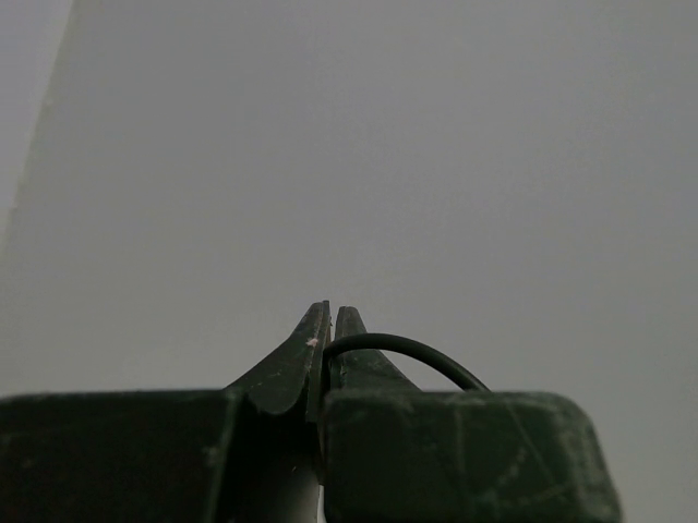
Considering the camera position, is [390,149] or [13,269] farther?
[13,269]

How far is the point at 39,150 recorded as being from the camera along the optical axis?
0.272 metres

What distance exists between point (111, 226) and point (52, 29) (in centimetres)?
11.5

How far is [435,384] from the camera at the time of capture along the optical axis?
0.270 meters

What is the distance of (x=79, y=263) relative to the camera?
0.957 ft

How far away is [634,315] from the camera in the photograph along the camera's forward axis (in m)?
0.248

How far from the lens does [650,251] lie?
0.790 feet

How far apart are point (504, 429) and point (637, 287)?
0.263m

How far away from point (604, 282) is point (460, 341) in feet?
0.295

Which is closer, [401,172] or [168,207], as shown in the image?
[401,172]

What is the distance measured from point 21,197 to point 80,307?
83 millimetres

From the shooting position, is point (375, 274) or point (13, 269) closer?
point (375, 274)

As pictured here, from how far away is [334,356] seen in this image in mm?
97

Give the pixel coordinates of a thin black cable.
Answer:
(420, 352)

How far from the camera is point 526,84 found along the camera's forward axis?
231 millimetres

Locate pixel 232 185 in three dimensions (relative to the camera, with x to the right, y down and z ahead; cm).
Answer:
(-7.3, -5.0, 25.9)

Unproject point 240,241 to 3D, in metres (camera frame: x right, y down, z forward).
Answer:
(-0.070, -0.017, 0.269)

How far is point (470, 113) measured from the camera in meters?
0.237
